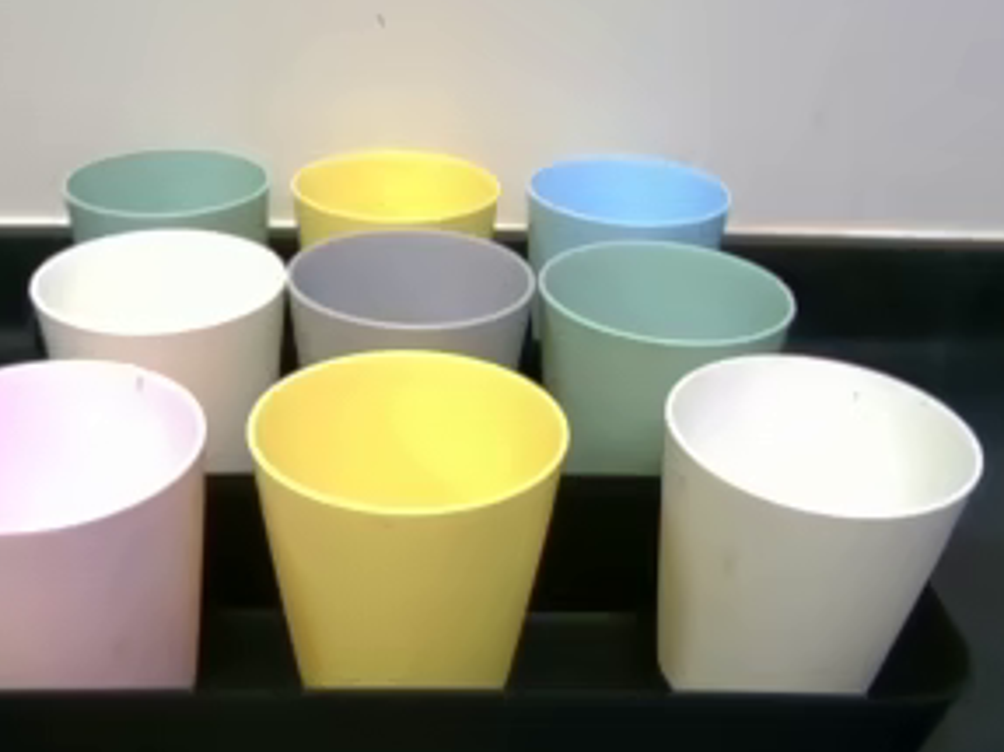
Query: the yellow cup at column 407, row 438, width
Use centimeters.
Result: I'd estimate 6.6 centimeters.
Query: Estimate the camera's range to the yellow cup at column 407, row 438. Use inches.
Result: It's 12.4 inches away.
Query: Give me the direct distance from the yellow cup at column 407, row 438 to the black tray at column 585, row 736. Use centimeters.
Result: Around 9.3 centimeters, point to point.
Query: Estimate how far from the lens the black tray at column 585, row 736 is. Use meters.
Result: It's roughly 0.283 meters from the lens.
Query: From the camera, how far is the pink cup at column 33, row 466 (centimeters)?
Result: I'd estimate 29.7 centimeters.
